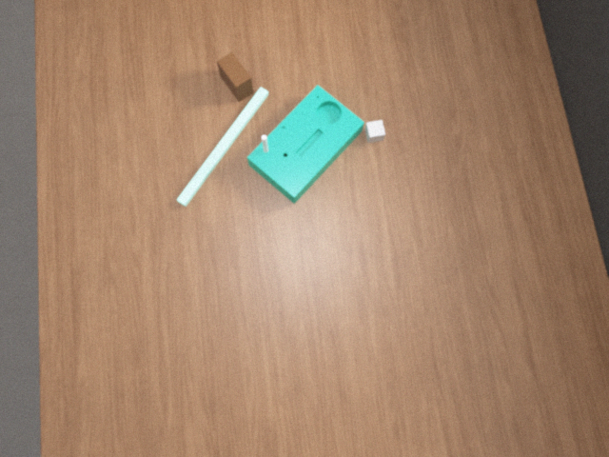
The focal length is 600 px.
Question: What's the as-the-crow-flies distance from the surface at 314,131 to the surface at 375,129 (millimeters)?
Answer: 114

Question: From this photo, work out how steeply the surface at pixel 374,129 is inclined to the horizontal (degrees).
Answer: 1

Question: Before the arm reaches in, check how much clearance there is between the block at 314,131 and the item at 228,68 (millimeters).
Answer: 94

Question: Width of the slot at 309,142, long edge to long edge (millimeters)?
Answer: 13

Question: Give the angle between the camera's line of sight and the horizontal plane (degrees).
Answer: 75

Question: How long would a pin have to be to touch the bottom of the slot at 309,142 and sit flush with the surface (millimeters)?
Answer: 9

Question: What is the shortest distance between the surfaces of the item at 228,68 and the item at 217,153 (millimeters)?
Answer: 8

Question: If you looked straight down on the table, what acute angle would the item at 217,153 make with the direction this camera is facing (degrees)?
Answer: 31

